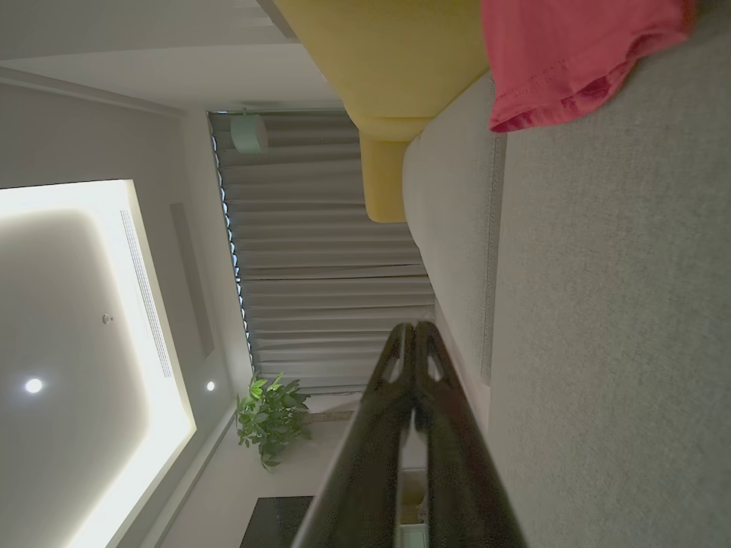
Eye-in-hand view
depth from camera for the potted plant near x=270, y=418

~11.2 ft.

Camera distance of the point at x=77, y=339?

~8.4 ft.

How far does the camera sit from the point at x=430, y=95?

~3.3 ft.

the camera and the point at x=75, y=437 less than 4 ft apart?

No.

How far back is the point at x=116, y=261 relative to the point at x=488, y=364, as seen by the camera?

~7.5 ft.

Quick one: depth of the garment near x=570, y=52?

~0.6 ft.

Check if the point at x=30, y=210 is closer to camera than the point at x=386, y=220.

Yes.

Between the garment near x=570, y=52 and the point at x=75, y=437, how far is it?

~9.7 ft.

